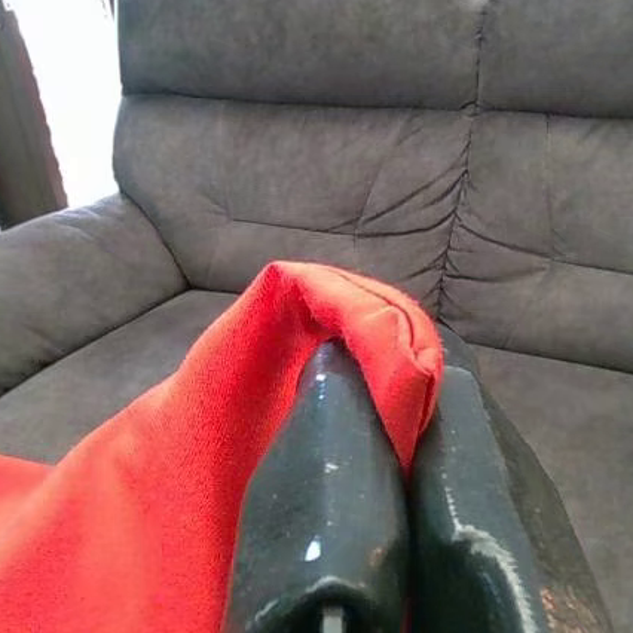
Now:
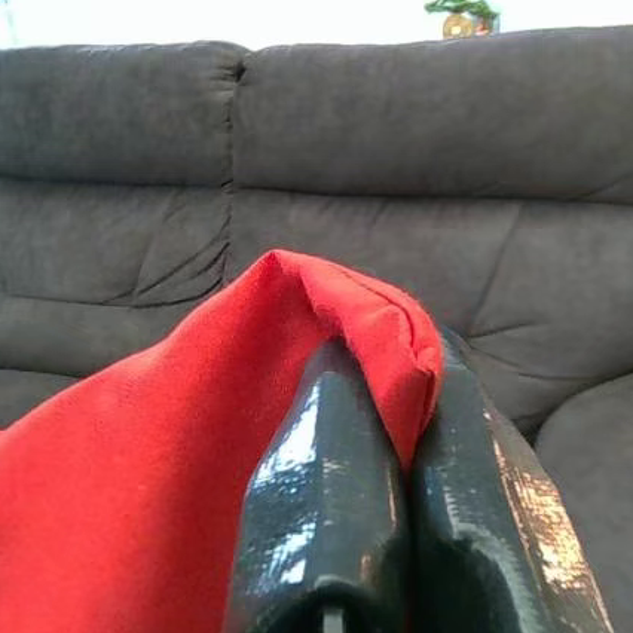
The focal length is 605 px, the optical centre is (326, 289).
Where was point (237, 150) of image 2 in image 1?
[487, 67]
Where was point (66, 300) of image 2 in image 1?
[289, 227]
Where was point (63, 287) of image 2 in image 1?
[287, 213]
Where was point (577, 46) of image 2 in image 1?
out of view
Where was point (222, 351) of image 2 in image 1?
moved
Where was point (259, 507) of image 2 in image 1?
on the gripper
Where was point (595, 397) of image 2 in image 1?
out of view
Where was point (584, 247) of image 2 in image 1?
out of view
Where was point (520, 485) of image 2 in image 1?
on the gripper
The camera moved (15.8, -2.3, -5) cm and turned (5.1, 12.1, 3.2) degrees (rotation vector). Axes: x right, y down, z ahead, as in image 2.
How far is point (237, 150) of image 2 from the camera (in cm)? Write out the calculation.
Match in image 1: (487, 67)
Lens distortion: small
Corrected for the turn = (487, 67) rotated by (-5.1, -12.1, -3.2) degrees = (343, 127)
Disparity in x = 343 - 237 = 106 px
Pixels from centre = 343 - 326 = 17 px
Depth = (focal length * move right - pixels from centre * move ahead) / disparity = (605 * 15.8 - 17 * (-5)) / 106 = (9559 - (-85)) / 106 = 9644 / 106 = 91.0 cm
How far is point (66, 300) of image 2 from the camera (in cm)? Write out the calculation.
Match in image 1: (289, 227)
Lens distortion: small
Corrected for the turn = (289, 227) rotated by (-5.1, -12.1, -3.2) degrees = (156, 286)
Disparity in x = 156 - 66 = 90 px
Pixels from centre = 156 - 326 = -170 px
Depth = (focal length * move right - pixels from centre * move ahead) / disparity = (605 * 15.8 - (-170) * (-5)) / 90 = (9559 - 850) / 90 = 8709 / 90 = 96.8 cm
